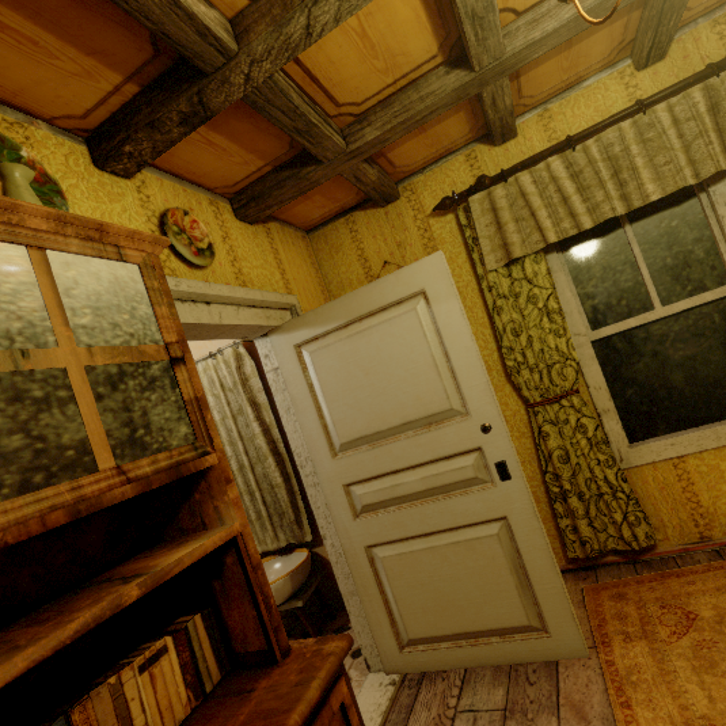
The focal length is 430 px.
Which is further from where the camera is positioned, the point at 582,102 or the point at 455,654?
the point at 582,102

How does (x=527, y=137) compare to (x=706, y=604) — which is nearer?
(x=706, y=604)

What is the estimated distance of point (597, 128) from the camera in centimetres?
247

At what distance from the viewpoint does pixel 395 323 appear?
7.47 ft

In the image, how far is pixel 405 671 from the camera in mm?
2384

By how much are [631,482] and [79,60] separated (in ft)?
11.0

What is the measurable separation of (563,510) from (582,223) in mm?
1777

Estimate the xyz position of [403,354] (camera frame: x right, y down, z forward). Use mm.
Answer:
(219, -40, 2268)

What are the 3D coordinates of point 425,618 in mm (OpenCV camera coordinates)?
(344, 1388, 2315)

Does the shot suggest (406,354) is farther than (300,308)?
No

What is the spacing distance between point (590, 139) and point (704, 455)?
198 centimetres

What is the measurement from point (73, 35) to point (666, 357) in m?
3.17

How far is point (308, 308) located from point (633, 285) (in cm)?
210

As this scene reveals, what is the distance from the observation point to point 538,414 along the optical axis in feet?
8.99

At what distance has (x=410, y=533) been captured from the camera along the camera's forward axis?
7.60ft

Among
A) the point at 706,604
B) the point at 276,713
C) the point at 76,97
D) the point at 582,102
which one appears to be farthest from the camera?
the point at 582,102

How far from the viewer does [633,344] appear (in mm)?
2659

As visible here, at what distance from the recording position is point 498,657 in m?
2.17

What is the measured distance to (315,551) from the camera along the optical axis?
11.8ft

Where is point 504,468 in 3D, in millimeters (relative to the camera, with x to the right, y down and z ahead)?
(695, 520, 2082)

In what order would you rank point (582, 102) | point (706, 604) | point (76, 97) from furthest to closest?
point (582, 102) > point (706, 604) > point (76, 97)

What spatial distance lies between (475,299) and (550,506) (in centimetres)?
149

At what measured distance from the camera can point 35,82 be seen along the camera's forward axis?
1539 mm
